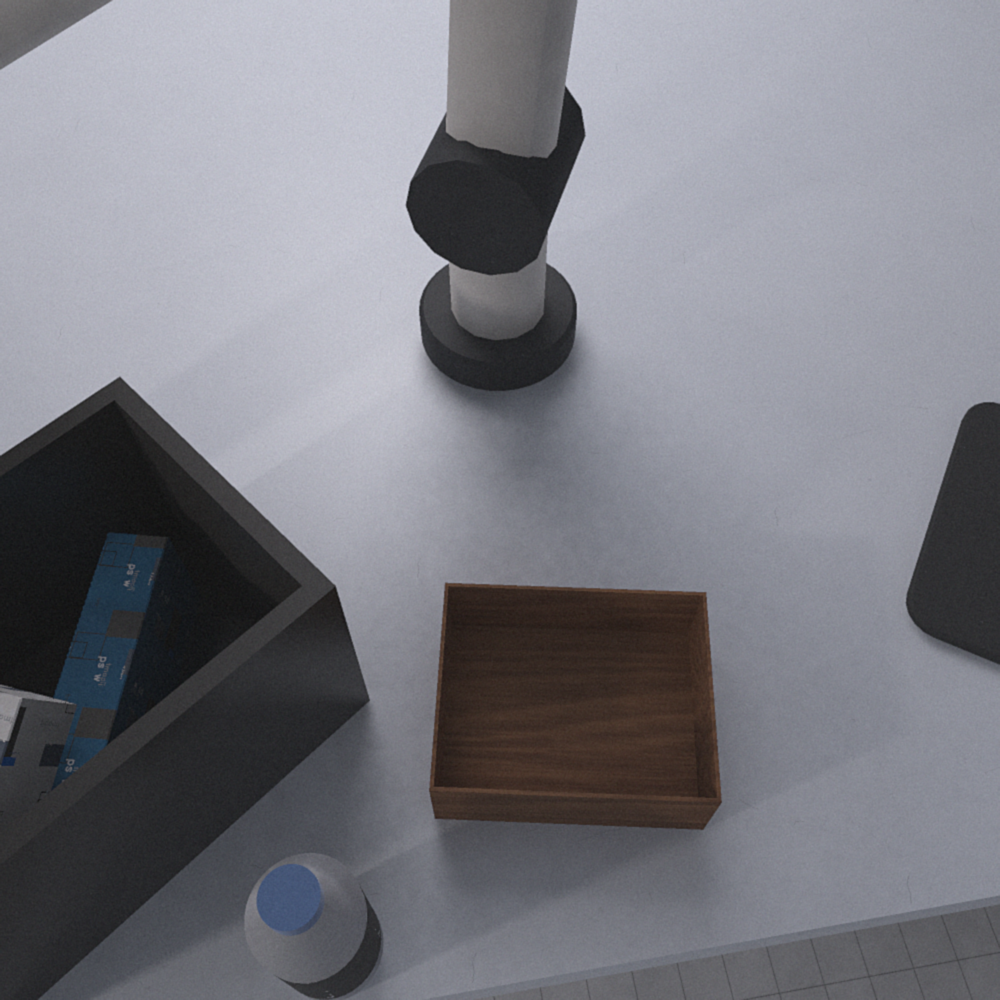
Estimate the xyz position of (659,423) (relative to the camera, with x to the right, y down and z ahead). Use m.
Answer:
(0.126, -0.060, 0.807)

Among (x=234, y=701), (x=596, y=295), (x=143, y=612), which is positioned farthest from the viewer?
(x=596, y=295)

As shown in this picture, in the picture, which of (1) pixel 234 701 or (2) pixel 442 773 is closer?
(1) pixel 234 701

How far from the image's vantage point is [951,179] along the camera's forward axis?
3.132ft

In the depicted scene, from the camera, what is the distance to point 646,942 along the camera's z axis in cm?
60.7

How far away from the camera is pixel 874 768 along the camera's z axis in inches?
26.08

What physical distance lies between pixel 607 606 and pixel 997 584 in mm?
284

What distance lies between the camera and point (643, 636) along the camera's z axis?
708 mm

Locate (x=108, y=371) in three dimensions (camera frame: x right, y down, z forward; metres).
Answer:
(-0.319, -0.105, 0.833)

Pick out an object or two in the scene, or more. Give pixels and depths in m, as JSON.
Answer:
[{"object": "bottle", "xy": [314, 927], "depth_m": 0.489}]

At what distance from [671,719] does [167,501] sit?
0.37 m

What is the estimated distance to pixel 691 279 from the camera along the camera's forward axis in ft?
2.91

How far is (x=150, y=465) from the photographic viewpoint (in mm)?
660

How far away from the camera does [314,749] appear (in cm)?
66.7

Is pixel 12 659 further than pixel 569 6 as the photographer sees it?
Yes

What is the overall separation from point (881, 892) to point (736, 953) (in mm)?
791

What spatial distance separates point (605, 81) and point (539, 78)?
18.19 inches

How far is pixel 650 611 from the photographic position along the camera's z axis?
0.68 m
